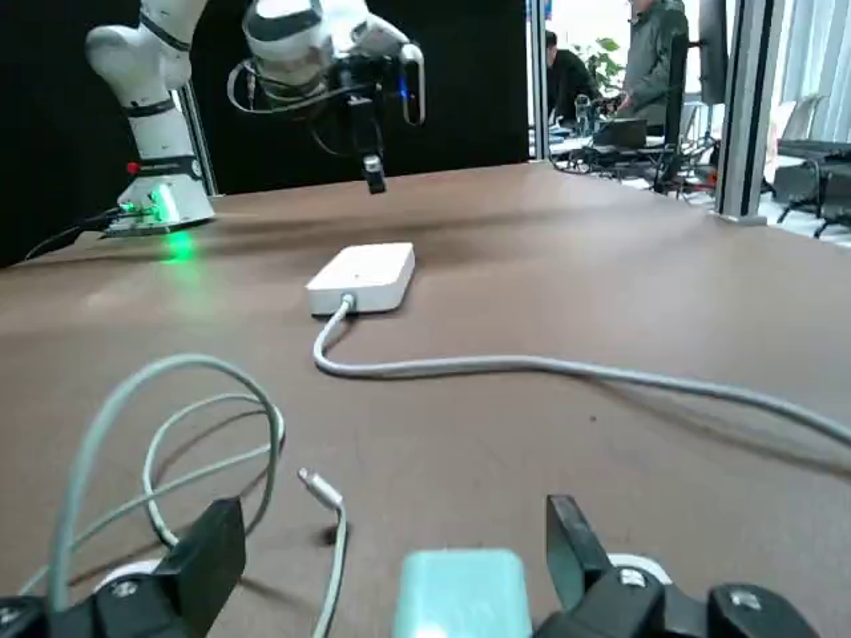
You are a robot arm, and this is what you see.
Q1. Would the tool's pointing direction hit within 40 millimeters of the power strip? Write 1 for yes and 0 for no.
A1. 0

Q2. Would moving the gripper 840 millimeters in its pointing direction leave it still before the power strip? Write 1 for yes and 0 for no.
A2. 0

